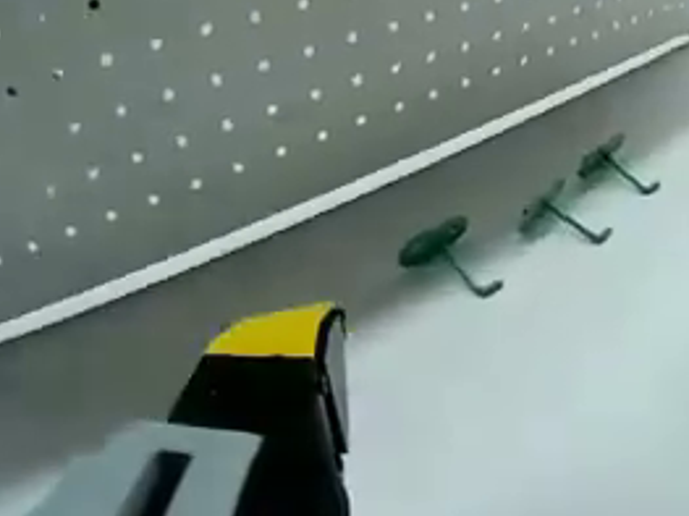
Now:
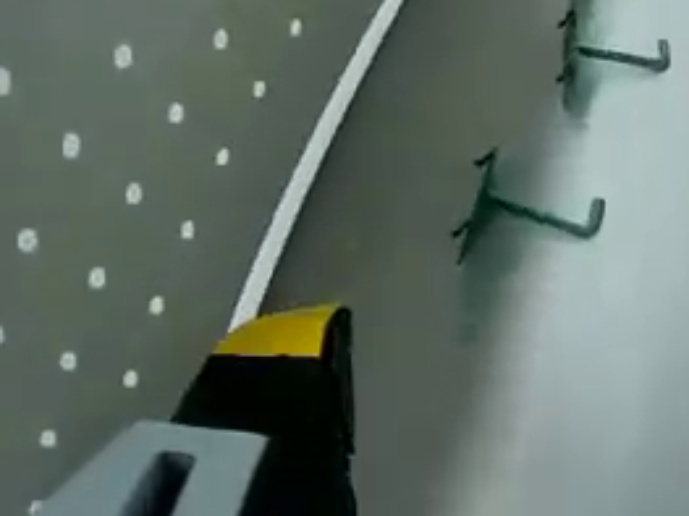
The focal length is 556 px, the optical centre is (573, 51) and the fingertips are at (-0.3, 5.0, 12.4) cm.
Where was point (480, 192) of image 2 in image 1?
[437, 241]
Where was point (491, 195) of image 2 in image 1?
[445, 247]
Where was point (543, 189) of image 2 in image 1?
[475, 263]
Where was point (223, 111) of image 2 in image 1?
[297, 128]
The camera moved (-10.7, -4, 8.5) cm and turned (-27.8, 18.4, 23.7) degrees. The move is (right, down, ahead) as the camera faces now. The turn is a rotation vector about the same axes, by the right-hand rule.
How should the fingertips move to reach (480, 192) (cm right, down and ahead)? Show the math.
Match in image 1: (437, 241)
Lens distortion: large, but it has little effect on this depth
Without the rotation = (437, 241) rotated by (27.8, -18.4, -23.7) degrees = (285, 54)
Parallax in x = 285 − 480 = -195 px
Pixels from centre = 285 − 573 = -288 px
Depth = (focal length × move right − pixels from centre × move ahead) / parallax = (556 × (-10.7) − (-288) × 8.5) / (-195) = (-5949.2 − (-2448)) / (-195) = -3501.2 / (-195) = 18.0 cm
Right of the camera ≈ -3.1 cm
Down from the camera ≈ 4.7 cm
From the fingertips = (right, down, depth) − fingertips = (-3.1, 4.7, 18.0) − (-0.3, 5.0, 12.4) = (-2.8, -0.3, 5.6) cm
Between the fingers? no
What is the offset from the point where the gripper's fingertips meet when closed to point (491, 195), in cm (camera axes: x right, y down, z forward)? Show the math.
Match in image 1: (445, 247)
Lens distortion: large, but it has little effect on this depth
Without the rotation = (445, 247) rotated by (27.8, -18.4, -23.7) degrees = (296, 55)
Parallax in x = 296 − 491 = -195 px
Pixels from centre = 296 − 573 = -277 px
Depth = (focal length × move right − pixels from centre × move ahead) / parallax = (556 × (-10.7) − (-277) × 8.5) / (-195) = (-5949.2 − (-2354.5)) / (-195) = -3594.7 / (-195) = 18.4 cm
Right of the camera ≈ -2.8 cm
Down from the camera ≈ 5.0 cm
From the fingertips = (right, down, depth) − fingertips = (-2.8, 5.0, 18.4) − (-0.3, 5.0, 12.4) = (-2.5, 0.0, 6.0) cm
Between the fingers? no
